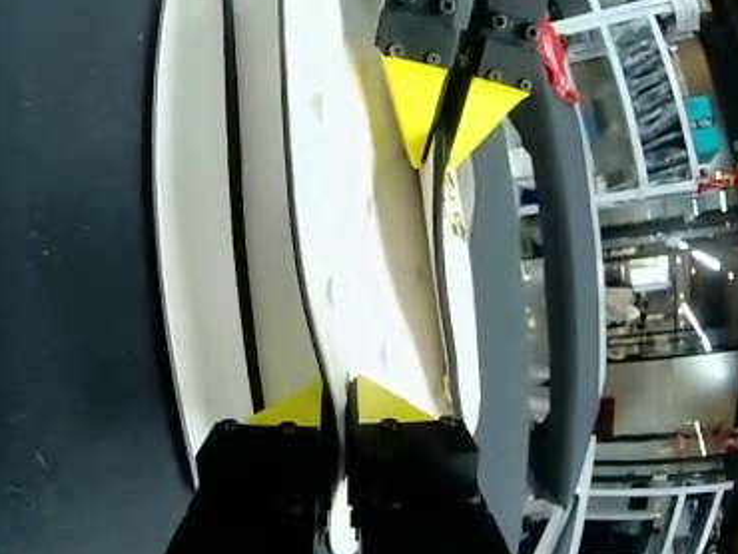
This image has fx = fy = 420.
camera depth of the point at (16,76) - 79 mm
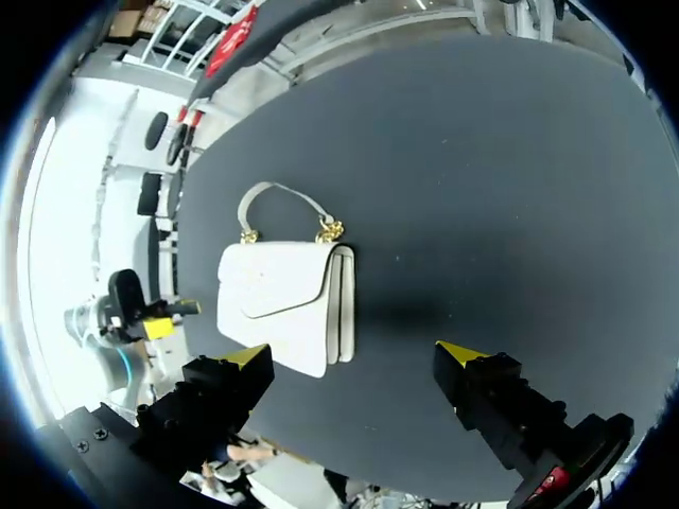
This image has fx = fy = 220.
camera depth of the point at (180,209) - 535 mm
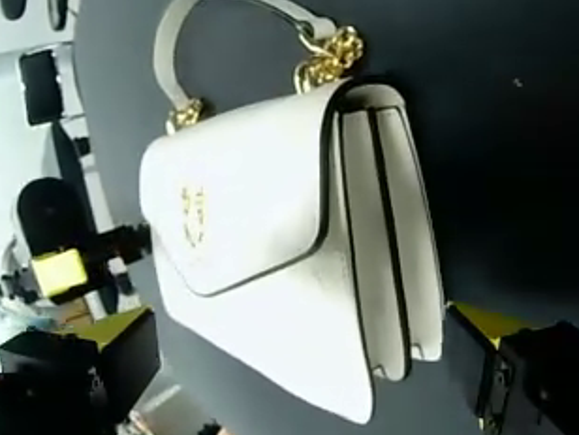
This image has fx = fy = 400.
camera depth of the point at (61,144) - 1164 mm
